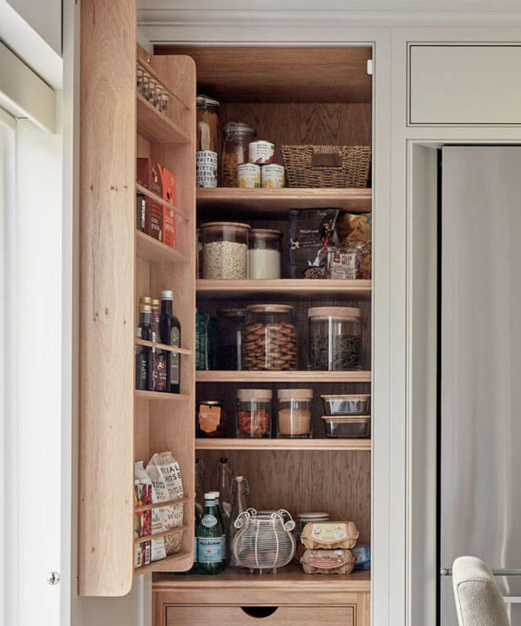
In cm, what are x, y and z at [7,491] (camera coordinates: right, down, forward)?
(-61, 43, 211)

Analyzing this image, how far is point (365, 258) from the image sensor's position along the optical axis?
276cm

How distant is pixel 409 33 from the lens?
259 cm

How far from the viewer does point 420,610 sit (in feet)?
8.19

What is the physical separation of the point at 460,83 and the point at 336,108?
0.64 m

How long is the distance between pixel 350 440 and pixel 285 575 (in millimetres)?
452

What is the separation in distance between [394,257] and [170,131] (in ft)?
2.38

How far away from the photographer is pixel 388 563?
2498mm

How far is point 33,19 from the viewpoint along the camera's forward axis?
72.8 inches

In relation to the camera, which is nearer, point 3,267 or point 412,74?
point 3,267

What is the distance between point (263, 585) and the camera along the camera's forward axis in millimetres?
2563

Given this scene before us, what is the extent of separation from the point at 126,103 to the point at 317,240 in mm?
888

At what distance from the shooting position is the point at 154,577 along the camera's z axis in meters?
2.62

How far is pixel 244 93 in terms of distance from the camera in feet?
9.89

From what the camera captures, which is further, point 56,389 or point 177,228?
point 177,228

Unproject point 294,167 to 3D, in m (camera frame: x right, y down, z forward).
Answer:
(0.10, -0.45, 2.76)

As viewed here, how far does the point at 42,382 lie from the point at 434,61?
143 centimetres

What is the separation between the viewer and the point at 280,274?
2.86 m

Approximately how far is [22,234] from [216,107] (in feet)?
2.98

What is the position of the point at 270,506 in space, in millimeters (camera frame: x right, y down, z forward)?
(34, 668, 3037)
